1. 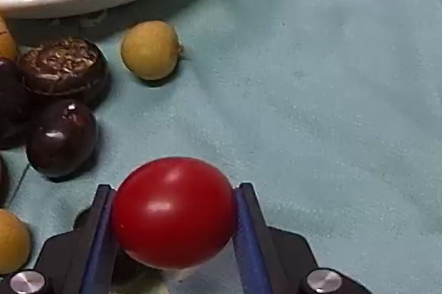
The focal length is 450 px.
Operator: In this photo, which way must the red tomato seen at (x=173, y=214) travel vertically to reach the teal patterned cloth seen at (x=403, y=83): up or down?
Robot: up
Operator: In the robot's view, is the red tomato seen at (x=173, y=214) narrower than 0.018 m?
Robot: no
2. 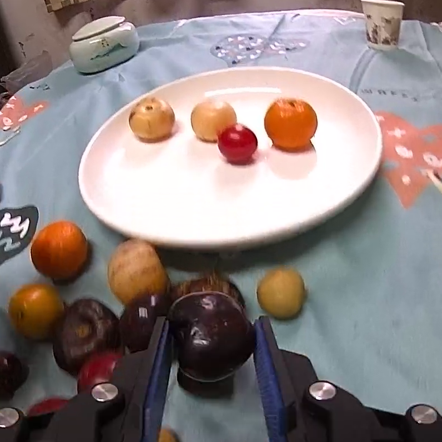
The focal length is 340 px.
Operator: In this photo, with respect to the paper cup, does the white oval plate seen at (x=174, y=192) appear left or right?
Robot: left
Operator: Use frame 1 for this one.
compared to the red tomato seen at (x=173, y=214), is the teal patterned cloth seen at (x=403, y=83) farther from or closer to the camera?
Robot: farther
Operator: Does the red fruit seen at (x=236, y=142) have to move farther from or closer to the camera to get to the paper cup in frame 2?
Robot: farther
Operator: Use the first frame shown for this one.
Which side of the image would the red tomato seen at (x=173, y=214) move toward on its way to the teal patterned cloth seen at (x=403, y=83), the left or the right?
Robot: right
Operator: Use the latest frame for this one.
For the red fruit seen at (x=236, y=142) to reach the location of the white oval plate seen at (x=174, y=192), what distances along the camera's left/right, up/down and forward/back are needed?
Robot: 0.050 m to the left / 0.040 m down / 0.005 m forward
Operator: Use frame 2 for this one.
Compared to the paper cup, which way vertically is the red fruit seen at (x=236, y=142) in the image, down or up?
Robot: down
